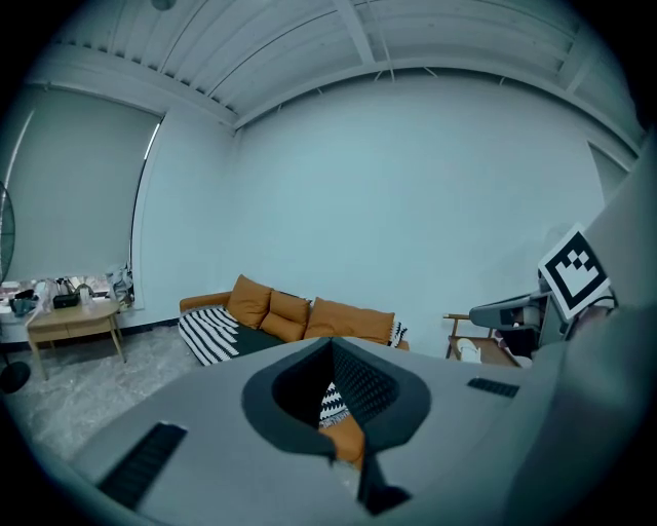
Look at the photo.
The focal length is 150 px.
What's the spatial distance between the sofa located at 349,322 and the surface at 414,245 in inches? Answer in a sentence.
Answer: From the sofa located at 349,322 to the surface at 414,245 it is 23.7 in.
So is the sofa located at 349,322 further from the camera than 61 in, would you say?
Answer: No
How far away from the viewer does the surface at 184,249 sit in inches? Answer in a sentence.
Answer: The range from the camera to the surface at 184,249 is 54.4 in.
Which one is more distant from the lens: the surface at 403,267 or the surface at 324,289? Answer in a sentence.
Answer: Measured from the camera, the farther of the surface at 403,267 and the surface at 324,289 is the surface at 324,289.
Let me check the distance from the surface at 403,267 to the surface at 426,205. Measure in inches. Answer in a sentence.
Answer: The direct distance between the surface at 403,267 and the surface at 426,205 works out to 16.1 in.
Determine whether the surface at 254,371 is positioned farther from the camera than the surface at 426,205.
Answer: No
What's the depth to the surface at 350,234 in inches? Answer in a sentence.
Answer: From the lens, the surface at 350,234 is about 40.8 in away.
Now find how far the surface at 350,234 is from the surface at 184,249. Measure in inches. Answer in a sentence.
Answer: The surface at 184,249 and the surface at 350,234 are 71.1 in apart.
